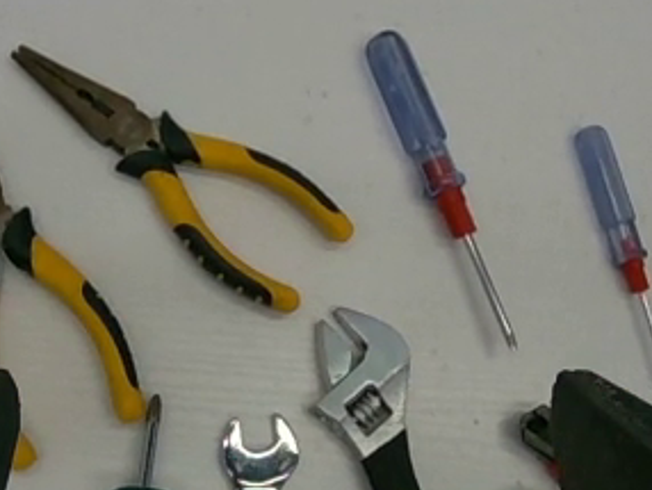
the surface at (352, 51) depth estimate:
42.6 cm
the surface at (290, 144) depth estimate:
40.5 cm
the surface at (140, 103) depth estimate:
39.2 cm
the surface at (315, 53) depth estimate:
42.1 cm
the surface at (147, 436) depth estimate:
35.0 cm
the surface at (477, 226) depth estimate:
41.5 cm
